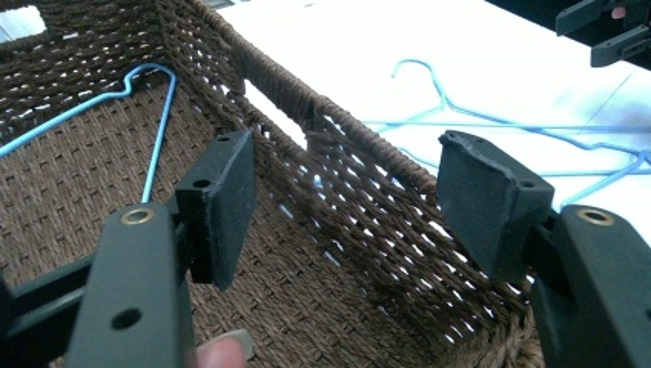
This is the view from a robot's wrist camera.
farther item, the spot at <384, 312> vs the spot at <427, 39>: the spot at <427, 39>
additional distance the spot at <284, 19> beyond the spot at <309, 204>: 23.1 cm
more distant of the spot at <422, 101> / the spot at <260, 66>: the spot at <422, 101>
